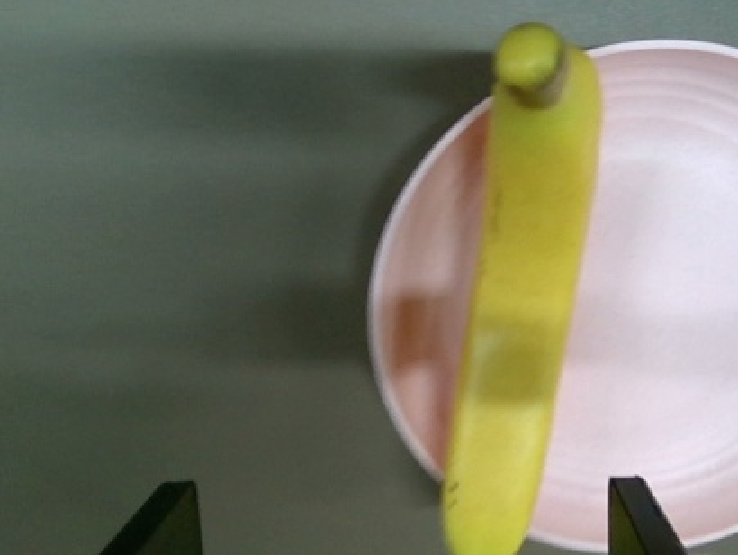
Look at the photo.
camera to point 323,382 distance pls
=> 29.7 cm
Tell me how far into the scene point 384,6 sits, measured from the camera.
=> 24.5 cm
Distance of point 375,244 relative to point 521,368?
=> 7.9 cm
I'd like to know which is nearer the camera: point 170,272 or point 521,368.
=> point 521,368
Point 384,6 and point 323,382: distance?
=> 15.1 cm
